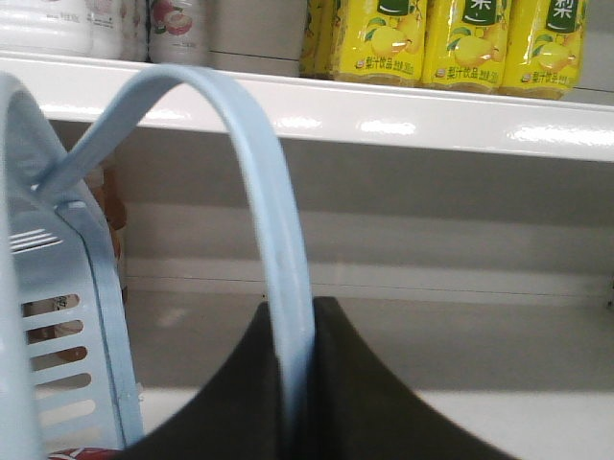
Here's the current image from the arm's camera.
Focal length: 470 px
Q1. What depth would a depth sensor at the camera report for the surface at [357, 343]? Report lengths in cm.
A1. 9.6 cm.

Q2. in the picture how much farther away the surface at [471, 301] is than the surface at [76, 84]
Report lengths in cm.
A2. Around 44.9 cm deeper.

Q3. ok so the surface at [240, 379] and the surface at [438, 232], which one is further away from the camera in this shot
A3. I'd go with the surface at [438, 232].

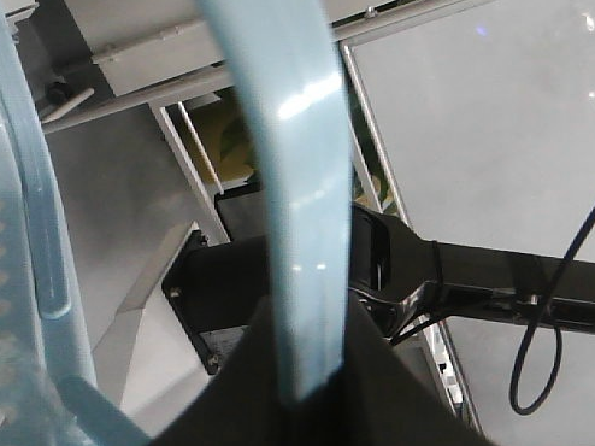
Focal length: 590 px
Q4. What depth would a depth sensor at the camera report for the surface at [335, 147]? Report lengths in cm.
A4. 7.5 cm.

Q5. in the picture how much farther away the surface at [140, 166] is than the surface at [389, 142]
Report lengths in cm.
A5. Around 60.8 cm deeper.

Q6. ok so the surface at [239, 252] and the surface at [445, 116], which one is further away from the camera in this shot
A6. I'd go with the surface at [445, 116].

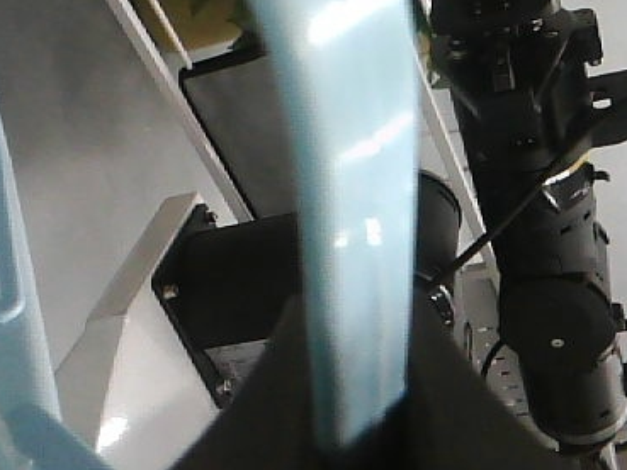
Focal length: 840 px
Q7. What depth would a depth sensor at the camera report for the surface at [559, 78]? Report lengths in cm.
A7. 35.7 cm.

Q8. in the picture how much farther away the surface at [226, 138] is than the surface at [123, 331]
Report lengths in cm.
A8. Around 73.6 cm deeper.

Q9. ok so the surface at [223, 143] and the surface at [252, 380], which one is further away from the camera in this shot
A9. I'd go with the surface at [223, 143].

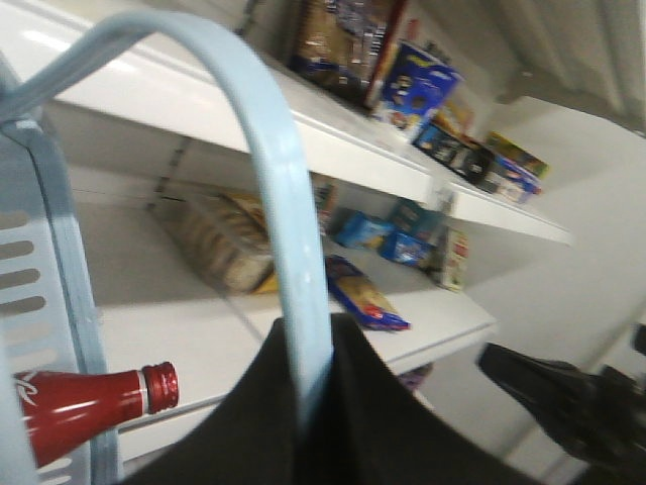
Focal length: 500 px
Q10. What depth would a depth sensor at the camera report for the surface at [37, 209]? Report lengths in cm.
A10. 27.5 cm.

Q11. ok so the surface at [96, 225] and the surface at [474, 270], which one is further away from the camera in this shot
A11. I'd go with the surface at [474, 270].

